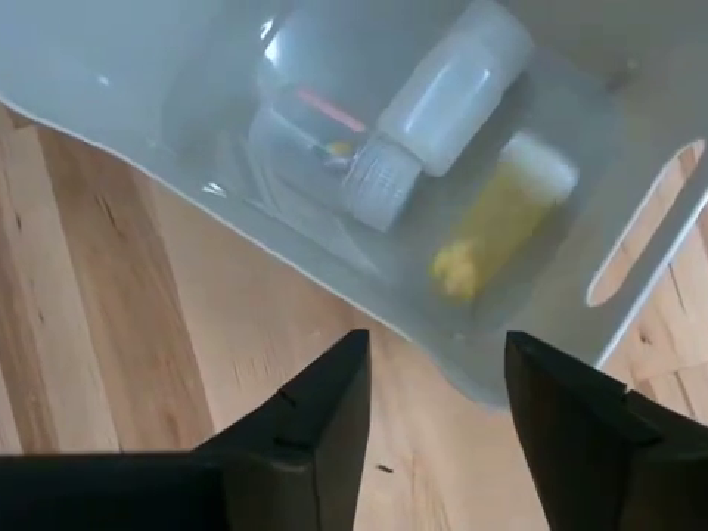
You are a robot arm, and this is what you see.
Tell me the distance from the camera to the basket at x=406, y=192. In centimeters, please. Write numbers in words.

Nineteen centimetres.

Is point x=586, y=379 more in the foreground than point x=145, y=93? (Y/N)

Y.

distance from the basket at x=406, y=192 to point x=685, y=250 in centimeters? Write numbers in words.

Twelve centimetres.

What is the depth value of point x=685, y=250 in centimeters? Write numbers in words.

Nineteen centimetres.

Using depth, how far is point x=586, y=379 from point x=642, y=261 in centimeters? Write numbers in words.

Eight centimetres.

